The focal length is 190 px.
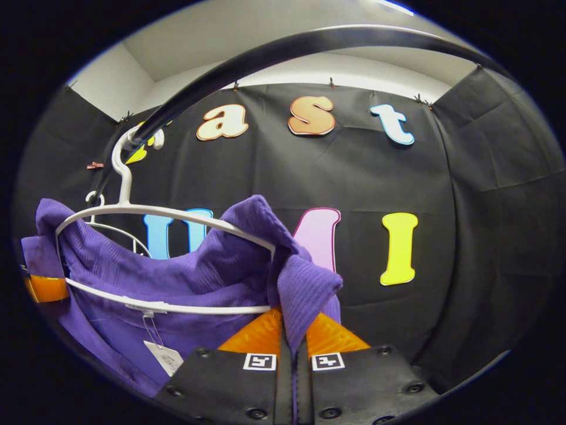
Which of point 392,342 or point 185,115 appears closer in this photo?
point 392,342

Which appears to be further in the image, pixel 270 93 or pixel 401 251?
pixel 270 93

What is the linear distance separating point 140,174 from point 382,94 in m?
1.310

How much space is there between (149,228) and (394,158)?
103.5 centimetres

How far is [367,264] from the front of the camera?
0.569m

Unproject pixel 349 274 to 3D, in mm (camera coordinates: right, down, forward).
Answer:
(219, 233, 566)

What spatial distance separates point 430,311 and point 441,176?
2.247 feet

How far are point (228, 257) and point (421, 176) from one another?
80.5 cm

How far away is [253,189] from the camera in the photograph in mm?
641

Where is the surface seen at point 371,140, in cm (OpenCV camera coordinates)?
(35.3, -33.6, 65.9)

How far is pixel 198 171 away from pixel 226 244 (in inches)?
24.31

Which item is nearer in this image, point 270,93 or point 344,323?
point 344,323

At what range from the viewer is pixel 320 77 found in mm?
797

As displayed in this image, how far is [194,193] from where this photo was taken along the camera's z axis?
647 mm

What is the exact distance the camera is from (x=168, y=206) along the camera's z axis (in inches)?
25.29

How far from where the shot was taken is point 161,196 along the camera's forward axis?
0.655m

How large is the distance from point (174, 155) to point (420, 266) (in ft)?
3.679

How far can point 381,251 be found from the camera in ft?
1.885

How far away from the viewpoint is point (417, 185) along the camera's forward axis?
61.5 centimetres

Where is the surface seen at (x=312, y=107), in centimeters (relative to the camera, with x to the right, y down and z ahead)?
(12.0, -51.8, 70.2)

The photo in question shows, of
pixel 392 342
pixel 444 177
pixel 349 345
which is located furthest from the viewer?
pixel 444 177

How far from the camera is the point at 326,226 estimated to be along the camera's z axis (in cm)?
59.9

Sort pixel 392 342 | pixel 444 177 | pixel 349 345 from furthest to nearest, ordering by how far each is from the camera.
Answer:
pixel 444 177 → pixel 392 342 → pixel 349 345
